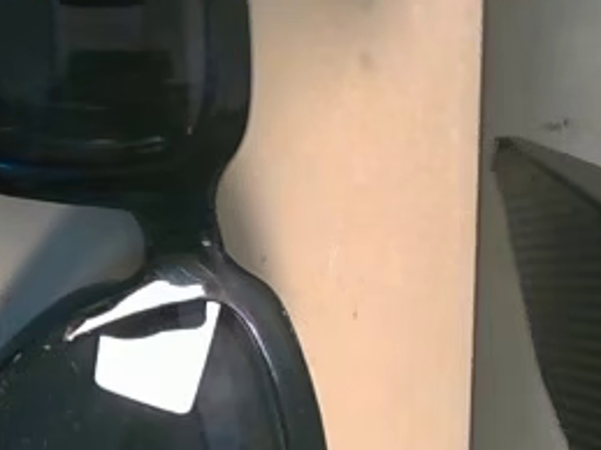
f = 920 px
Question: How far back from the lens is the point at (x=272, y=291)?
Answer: 15.2 centimeters

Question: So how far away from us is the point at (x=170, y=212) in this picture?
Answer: 13.7 centimeters

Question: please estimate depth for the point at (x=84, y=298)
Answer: 13.8 centimeters

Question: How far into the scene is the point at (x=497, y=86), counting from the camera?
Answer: 18.2 centimeters

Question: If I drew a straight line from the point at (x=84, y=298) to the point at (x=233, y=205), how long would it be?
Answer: 3.0 centimeters

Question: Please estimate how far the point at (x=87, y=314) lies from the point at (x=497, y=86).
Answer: 9.2 centimeters

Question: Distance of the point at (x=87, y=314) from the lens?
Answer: 13.7 centimeters

